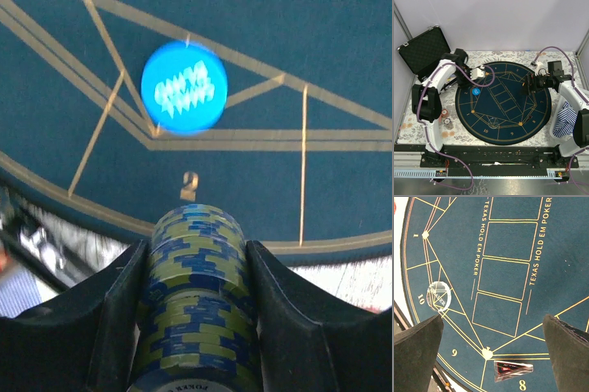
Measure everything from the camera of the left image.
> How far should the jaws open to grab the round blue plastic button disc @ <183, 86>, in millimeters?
50mm
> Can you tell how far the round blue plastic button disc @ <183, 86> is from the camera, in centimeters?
20.3cm
